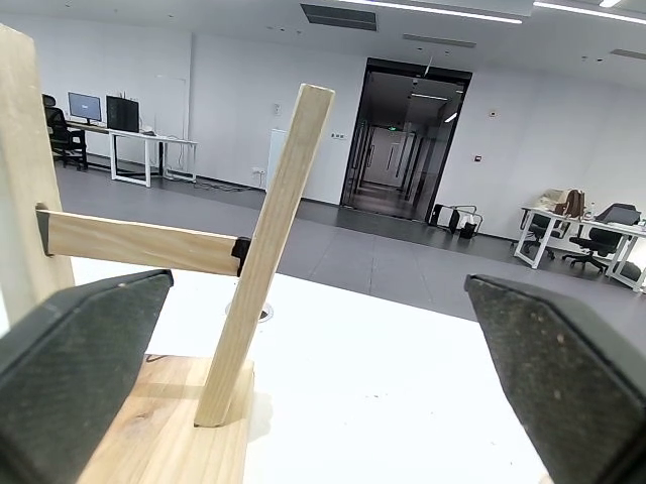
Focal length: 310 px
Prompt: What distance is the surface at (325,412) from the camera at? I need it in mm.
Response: 247

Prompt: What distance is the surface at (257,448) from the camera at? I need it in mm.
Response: 208

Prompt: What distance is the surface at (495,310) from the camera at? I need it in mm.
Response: 82

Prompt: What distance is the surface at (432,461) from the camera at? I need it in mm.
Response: 224

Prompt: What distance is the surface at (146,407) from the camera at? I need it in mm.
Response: 200

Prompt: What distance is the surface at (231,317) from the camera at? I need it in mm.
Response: 180

